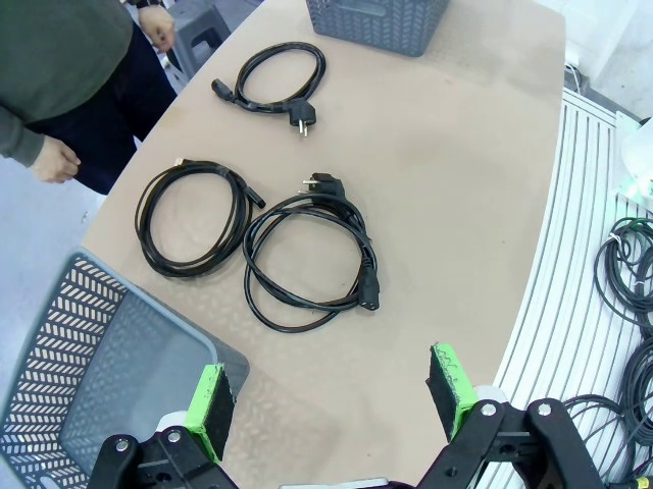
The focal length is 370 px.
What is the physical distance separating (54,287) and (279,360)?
25.8 centimetres

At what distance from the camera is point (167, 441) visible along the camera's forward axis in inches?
3.31

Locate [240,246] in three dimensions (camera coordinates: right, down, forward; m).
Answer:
(-0.098, -0.008, 0.449)

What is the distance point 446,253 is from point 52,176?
62.0 cm

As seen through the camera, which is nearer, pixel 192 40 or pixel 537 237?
pixel 537 237

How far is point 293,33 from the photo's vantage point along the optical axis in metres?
0.587

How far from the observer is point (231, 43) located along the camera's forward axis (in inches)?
23.04

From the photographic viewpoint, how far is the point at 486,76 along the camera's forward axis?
1.788ft

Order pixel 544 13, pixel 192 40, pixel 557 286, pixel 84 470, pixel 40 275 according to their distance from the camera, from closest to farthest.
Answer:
pixel 84 470
pixel 557 286
pixel 544 13
pixel 40 275
pixel 192 40

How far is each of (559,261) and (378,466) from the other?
0.479m

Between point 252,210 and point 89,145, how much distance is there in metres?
0.406

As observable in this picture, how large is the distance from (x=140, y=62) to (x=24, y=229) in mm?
1263

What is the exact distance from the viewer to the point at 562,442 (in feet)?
0.233

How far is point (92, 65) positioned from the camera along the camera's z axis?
0.493m

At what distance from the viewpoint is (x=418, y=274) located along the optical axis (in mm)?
431

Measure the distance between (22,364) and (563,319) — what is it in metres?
0.780

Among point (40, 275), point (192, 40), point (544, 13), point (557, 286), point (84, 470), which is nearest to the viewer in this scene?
point (84, 470)

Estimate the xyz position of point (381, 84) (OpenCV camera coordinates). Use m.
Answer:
(0.096, -0.266, 0.537)

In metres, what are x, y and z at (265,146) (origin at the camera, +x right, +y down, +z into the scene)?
(-0.076, -0.149, 0.500)

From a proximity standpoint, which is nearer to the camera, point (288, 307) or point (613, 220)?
point (288, 307)

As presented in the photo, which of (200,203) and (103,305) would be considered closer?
(103,305)

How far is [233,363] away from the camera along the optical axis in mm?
339

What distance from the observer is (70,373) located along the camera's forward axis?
0.373 m
